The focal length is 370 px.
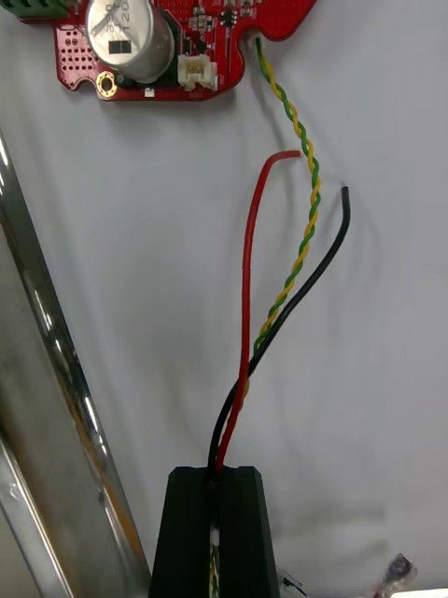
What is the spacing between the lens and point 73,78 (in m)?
0.099

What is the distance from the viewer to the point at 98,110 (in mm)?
103

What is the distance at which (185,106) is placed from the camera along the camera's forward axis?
0.335 ft

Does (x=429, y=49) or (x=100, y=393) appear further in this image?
(x=100, y=393)

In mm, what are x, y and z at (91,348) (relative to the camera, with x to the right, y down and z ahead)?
(-42, 17, 126)

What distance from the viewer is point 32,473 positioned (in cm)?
11.4

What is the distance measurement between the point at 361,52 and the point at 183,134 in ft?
0.170

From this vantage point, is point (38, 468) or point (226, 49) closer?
point (226, 49)

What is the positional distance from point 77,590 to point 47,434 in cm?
5.8

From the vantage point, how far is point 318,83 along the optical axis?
99mm

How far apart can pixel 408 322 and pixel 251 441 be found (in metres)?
0.069

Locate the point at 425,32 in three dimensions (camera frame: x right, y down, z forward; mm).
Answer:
(54, -69, 95)

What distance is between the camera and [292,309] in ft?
0.381

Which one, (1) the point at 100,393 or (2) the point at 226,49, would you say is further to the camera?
(1) the point at 100,393

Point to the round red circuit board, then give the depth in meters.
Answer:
(159, 42), 0.084 meters

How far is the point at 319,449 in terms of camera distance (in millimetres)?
137

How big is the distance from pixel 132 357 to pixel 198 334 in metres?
0.025

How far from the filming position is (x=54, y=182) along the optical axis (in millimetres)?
109
